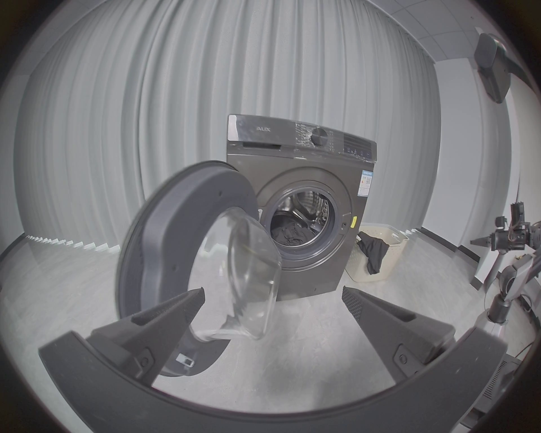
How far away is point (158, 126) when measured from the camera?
27.37 inches

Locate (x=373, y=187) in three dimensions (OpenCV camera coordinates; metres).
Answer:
(0.995, -0.280, 1.222)

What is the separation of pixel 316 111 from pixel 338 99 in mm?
235

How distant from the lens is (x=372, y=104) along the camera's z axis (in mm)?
902

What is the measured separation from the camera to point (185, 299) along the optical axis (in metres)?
0.073

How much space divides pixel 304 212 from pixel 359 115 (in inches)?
37.96

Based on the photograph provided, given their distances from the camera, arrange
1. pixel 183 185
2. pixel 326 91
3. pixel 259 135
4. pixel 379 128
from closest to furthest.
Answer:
pixel 183 185
pixel 259 135
pixel 326 91
pixel 379 128

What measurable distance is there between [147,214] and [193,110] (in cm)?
93.5

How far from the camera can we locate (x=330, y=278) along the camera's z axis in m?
0.723

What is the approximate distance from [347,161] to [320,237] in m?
0.364

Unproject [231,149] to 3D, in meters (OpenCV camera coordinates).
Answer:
(-0.117, -0.205, 0.416)

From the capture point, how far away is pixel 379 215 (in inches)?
53.95

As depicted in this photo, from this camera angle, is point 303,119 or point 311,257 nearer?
point 311,257

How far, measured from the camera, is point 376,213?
4.450 ft

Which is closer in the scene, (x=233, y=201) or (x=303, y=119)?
(x=233, y=201)

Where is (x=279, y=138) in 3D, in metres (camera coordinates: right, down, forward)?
(0.030, -0.242, 0.418)

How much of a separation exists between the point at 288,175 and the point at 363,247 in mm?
640

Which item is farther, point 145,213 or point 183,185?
point 183,185

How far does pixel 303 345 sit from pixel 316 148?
78.8cm

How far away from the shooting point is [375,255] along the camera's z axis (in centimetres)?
71.4

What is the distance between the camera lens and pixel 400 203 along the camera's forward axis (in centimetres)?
138.3

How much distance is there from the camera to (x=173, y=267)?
5.53 inches

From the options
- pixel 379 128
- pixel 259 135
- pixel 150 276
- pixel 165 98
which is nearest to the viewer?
pixel 150 276
